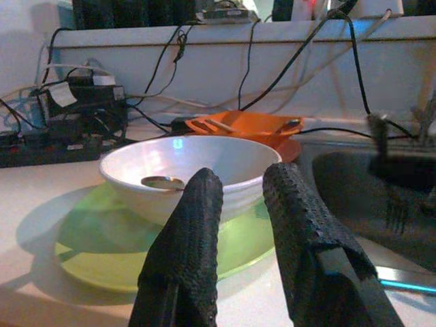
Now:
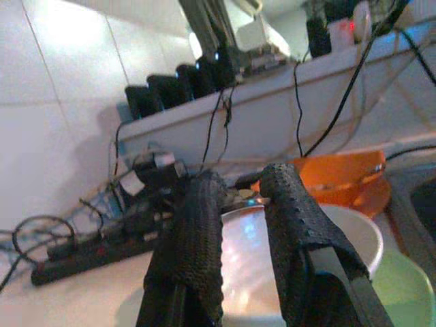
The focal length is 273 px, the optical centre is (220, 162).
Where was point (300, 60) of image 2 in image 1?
[261, 19]
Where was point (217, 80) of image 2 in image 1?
[177, 13]
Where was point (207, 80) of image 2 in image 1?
[167, 10]
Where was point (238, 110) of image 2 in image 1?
[191, 49]
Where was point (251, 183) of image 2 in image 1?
[187, 124]
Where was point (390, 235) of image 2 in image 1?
hidden
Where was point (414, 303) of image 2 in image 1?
hidden
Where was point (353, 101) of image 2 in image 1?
[294, 72]
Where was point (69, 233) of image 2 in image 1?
out of view
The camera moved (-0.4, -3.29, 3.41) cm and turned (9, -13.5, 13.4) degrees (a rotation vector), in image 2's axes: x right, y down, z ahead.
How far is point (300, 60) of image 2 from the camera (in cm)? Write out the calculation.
Same point in image 1: (261, 19)
Lens distortion: small
Corrected for the turn = (261, 19) rotated by (-9, 13.5, -13.4) degrees = (295, 52)
Disparity in y = 52 - 60 = -8 px, too small to triangulate
Depth by eye ≈ 56.3 cm
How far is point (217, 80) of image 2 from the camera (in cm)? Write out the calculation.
Same point in image 1: (177, 13)
Lens distortion: small
Corrected for the turn = (177, 13) rotated by (-9, 13.5, -13.4) degrees = (216, 72)
Disparity in y = 72 - 80 = -8 px, too small to triangulate
Depth by eye ≈ 71.0 cm
